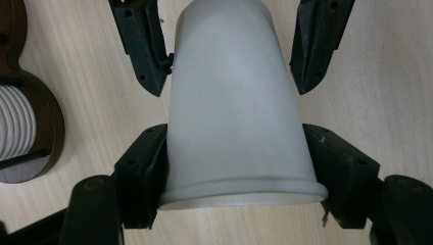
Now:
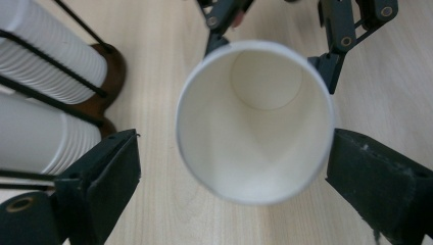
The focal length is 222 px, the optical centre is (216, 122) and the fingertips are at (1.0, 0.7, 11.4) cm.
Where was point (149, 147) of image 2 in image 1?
[95, 99]
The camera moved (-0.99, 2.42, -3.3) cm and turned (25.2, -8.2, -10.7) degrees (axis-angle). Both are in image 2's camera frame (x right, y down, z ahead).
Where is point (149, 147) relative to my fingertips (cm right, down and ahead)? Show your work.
In image 1: (95, 99)
Lens distortion: small
With the camera's turn undone = (95, 99) rotated by (-25.2, 8.2, 10.7) degrees = (128, 178)
Shift in y = 178 − 147 = 31 px
Pixels from centre = 178 − 122 = 56 px
Depth = (focal length × move down − pixels from centre × move ahead) ÷ shift = (222 × 2.42 − 56 × (-3.3)) ÷ 31 = (537.24 − (-184.8)) ÷ 31 = 722.04 ÷ 31 = 23.3 cm
Right of the camera = (x − centre x) × depth ÷ focal length = (149 − 216) × 23.3 ÷ 222 = -7.0 cm
Down from the camera = (y − centre y) × depth ÷ focal length = (147 − 122) × 23.3 ÷ 222 = 2.6 cm
Offset = (right, down, depth) − fingertips = (-7.0, 2.6, 23.3) − (1.0, 0.7, 11.4) = (-8.0, 1.9, 11.9) cm
Between the fingers? no
